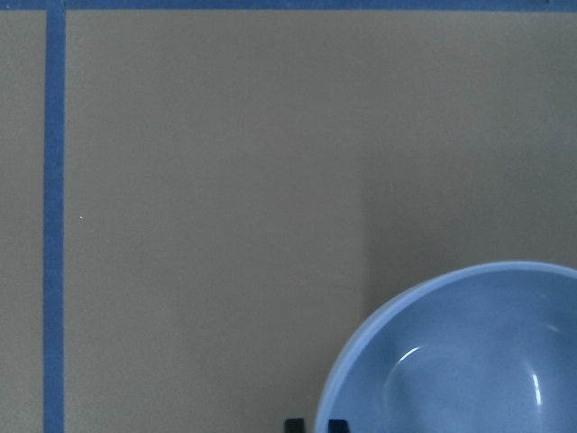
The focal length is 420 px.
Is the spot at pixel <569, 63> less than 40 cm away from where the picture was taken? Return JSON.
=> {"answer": true}
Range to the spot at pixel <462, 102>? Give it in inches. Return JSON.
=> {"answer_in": 8.9}
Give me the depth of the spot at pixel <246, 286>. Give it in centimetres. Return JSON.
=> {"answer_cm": 21.7}
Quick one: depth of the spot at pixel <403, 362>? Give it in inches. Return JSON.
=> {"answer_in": 8.2}
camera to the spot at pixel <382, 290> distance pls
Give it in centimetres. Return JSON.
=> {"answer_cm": 22.0}
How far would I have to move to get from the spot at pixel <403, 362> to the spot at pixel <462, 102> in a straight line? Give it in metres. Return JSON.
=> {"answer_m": 0.141}
